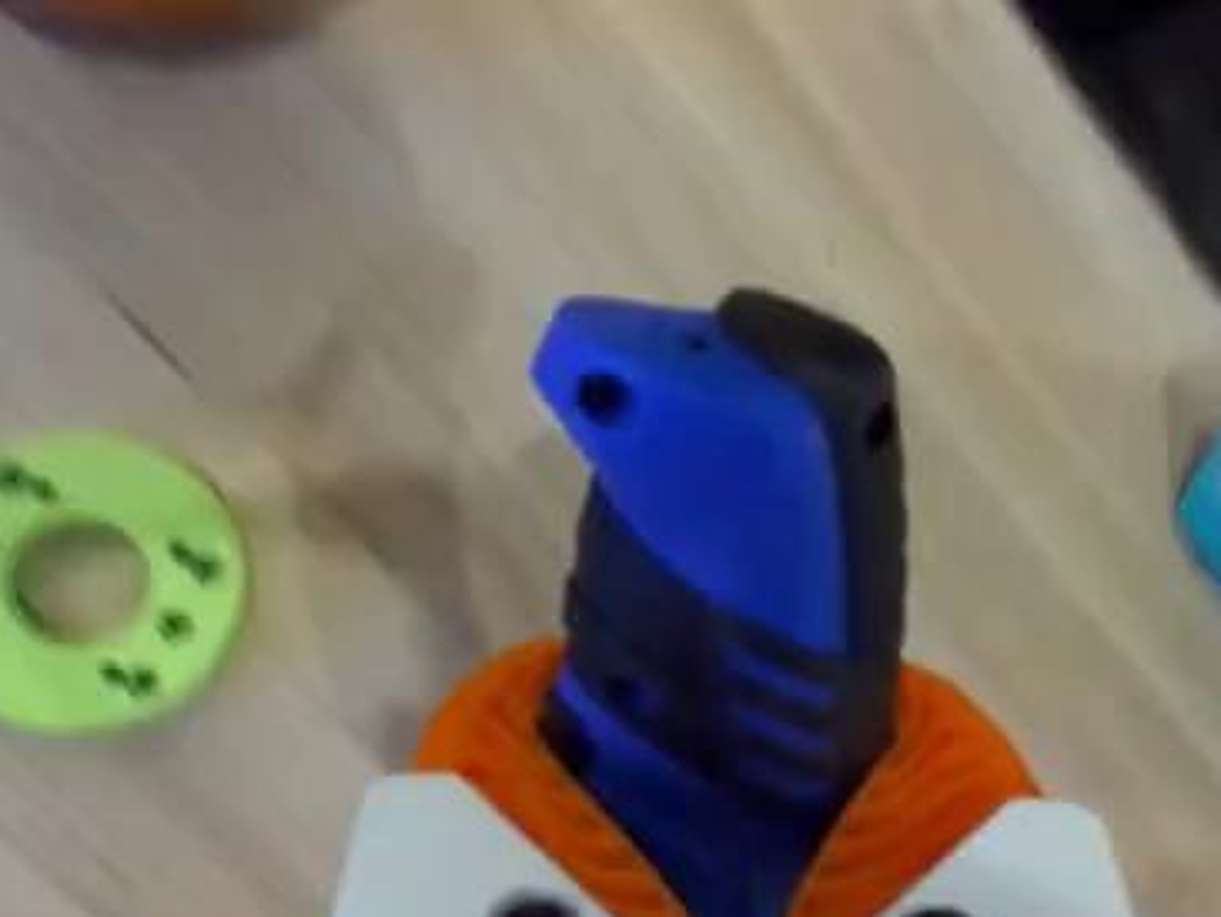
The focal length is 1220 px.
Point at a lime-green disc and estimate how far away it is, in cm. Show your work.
Location: (78, 480)
Edges: (71, 433), (71, 731)
Span in pixels = 731 - 433 = 298 px
Actual span ~ 8.6 cm
Distance from the camera = focal length * actual span / span in pixels = 1220 * 8.6 / 298 = 35.2 cm
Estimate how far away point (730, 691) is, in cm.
16.4
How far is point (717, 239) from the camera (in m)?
0.439
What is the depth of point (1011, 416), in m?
0.487
